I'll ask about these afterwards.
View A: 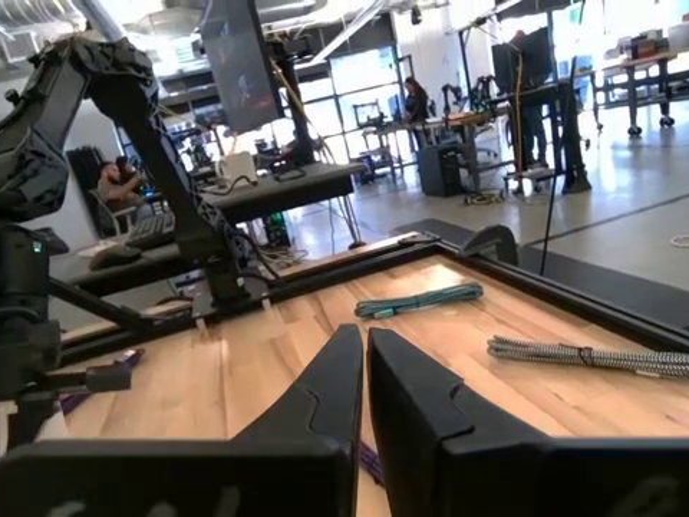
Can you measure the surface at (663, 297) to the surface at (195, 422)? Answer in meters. approx. 2.35 m
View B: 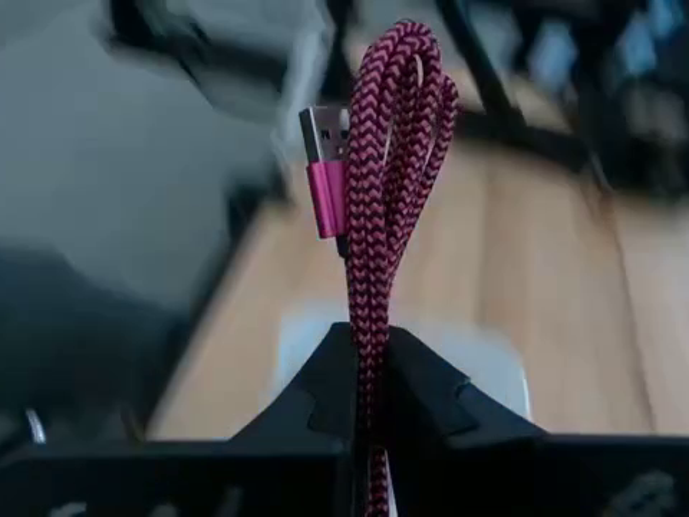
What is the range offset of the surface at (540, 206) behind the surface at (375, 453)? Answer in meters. approx. 0.39 m
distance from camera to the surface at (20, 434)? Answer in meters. approx. 0.28 m
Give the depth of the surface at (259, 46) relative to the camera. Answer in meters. approx. 0.55 m
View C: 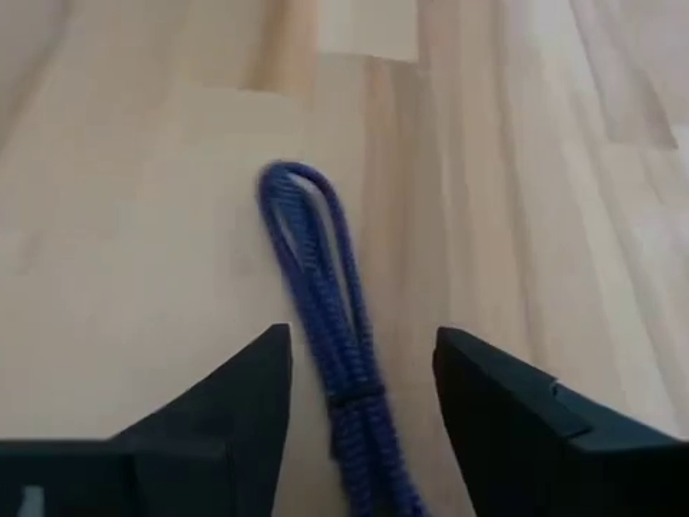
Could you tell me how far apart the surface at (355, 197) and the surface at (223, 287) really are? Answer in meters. approx. 0.05 m
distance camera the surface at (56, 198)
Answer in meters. approx. 0.13 m
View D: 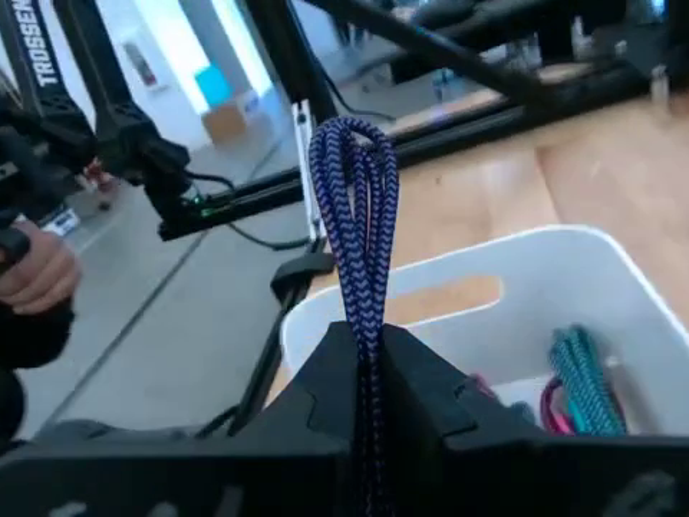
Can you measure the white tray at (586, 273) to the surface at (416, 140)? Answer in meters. approx. 0.36 m
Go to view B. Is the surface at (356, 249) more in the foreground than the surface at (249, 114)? yes
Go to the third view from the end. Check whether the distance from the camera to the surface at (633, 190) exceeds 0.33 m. yes
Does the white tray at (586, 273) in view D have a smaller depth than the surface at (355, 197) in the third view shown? no
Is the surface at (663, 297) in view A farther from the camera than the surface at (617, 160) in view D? yes
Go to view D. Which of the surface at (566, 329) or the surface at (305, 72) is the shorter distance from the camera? the surface at (566, 329)
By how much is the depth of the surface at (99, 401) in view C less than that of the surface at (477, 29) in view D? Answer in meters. 0.60 m
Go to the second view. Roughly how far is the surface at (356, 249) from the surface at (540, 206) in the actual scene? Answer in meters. approx. 0.44 m
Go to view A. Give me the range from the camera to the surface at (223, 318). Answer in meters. approx. 0.73 m
